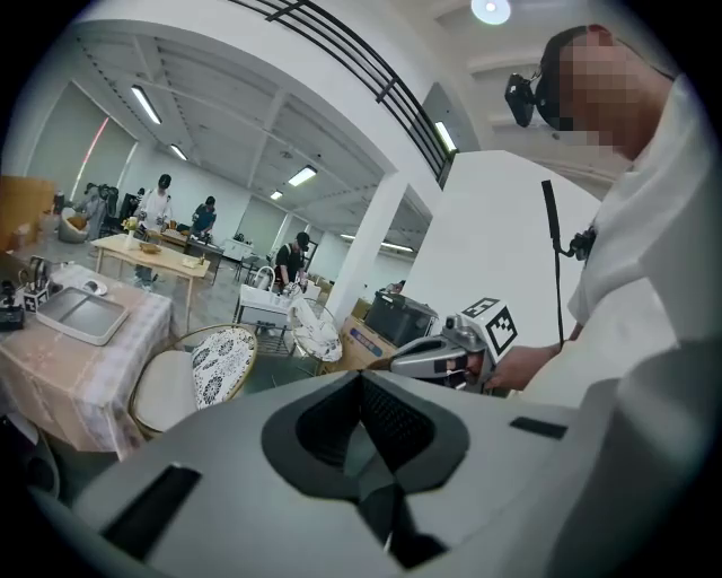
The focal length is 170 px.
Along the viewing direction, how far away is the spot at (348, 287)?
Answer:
Maybe 1.82 m.
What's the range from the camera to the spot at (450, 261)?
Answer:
I'd estimate 2.01 m.
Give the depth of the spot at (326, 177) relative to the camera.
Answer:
It's about 3.11 m away.
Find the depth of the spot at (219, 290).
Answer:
It's about 2.90 m away.
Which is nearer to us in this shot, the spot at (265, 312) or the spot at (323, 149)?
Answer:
The spot at (265, 312) is nearer the lens.
